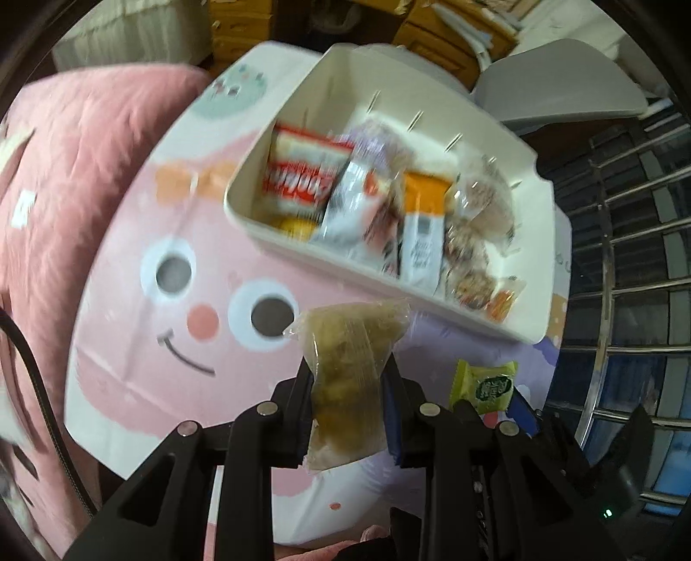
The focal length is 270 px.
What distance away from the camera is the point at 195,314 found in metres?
0.229

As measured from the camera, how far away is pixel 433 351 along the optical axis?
279 mm

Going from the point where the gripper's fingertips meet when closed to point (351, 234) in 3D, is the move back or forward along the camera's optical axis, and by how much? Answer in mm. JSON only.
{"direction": "forward", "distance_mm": 65}

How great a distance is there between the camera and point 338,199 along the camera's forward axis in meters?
0.222

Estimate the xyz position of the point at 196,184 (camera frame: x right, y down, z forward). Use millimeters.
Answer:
(-160, -118, 239)

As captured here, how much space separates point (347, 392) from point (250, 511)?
0.222ft

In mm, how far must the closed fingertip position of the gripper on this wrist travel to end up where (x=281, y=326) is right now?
130

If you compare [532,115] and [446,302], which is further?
[532,115]

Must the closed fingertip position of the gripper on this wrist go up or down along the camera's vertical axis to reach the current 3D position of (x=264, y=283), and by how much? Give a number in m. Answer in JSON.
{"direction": "up", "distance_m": 0.043}

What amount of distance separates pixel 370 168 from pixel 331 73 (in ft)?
0.499

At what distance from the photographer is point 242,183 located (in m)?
0.177

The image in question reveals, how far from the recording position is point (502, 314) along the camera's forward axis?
272 mm

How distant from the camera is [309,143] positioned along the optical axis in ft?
0.631

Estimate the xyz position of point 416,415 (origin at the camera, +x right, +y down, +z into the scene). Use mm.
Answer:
(23, 38, 74)

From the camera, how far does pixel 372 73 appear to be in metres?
0.231

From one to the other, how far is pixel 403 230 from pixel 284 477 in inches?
11.38

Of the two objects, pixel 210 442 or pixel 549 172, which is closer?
pixel 210 442

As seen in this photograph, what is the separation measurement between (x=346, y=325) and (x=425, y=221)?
6.70 inches

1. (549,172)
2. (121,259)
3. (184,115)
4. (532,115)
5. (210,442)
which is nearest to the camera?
(210,442)

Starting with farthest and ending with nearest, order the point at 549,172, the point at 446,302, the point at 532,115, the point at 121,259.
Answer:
the point at 549,172 → the point at 532,115 → the point at 121,259 → the point at 446,302

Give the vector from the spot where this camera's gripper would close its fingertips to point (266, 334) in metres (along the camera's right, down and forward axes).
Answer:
(-0.073, 0.005, 0.112)

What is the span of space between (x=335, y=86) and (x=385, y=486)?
0.492 m

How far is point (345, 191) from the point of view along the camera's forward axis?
0.219 meters

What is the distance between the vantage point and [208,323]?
232 millimetres

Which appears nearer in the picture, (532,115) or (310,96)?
(310,96)

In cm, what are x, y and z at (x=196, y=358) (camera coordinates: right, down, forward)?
(-14.4, 6.5, 22.5)

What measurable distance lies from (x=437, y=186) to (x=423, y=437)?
23.5 centimetres
